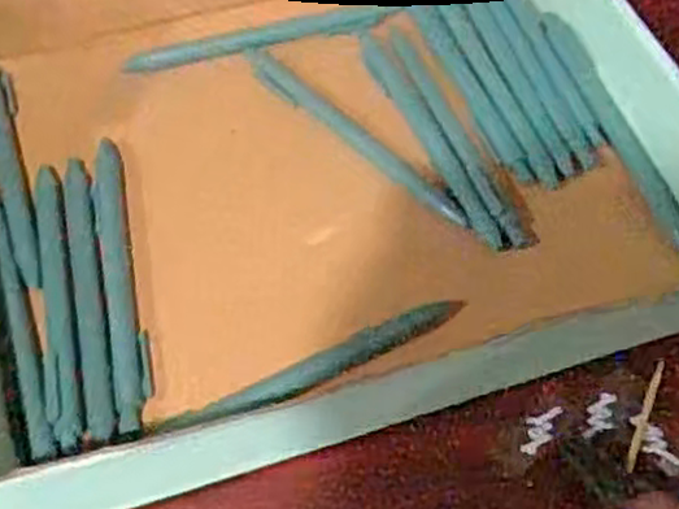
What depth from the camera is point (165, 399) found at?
353 millimetres

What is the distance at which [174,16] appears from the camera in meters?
0.49

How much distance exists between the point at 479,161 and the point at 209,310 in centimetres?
13.5

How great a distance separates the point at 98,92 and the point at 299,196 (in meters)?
0.12

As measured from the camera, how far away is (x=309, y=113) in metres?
0.44

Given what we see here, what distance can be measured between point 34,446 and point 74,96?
18.3 cm

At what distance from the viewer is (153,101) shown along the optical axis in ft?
1.46

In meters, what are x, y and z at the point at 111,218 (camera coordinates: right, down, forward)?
(-0.098, -0.015, 0.401)

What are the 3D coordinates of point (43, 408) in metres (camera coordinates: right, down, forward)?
(-0.110, 0.057, 0.346)

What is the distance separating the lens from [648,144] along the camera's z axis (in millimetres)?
408

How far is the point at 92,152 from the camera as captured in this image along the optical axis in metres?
0.42

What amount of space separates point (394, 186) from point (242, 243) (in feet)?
0.23

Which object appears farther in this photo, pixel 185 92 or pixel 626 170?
pixel 185 92

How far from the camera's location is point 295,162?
1.378 feet

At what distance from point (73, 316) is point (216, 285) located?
0.06m

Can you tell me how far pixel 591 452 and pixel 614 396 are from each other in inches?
1.07

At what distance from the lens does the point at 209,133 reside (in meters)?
0.43

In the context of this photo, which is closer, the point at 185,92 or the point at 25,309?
the point at 25,309

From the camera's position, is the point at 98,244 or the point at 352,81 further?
the point at 352,81

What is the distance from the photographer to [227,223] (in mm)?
402

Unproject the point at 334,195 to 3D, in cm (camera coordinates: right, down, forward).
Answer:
(-0.2, -2.6, 40.9)
